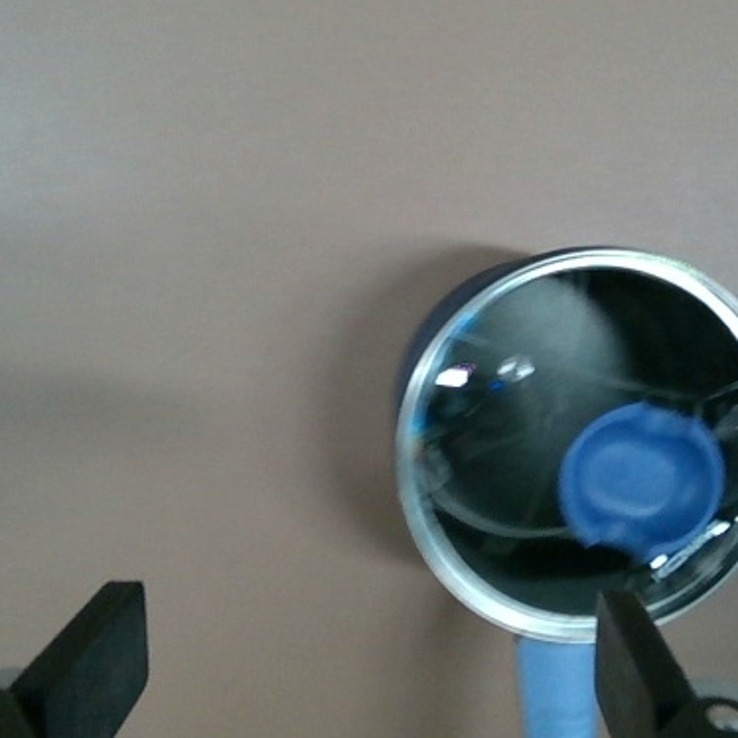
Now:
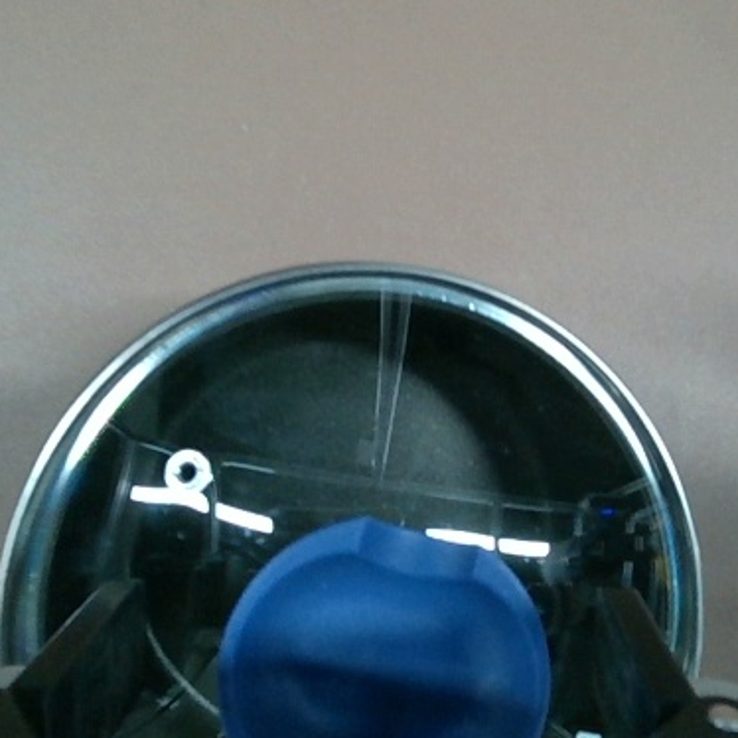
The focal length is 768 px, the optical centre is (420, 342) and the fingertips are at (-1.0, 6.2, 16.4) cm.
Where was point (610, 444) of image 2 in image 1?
[736, 362]
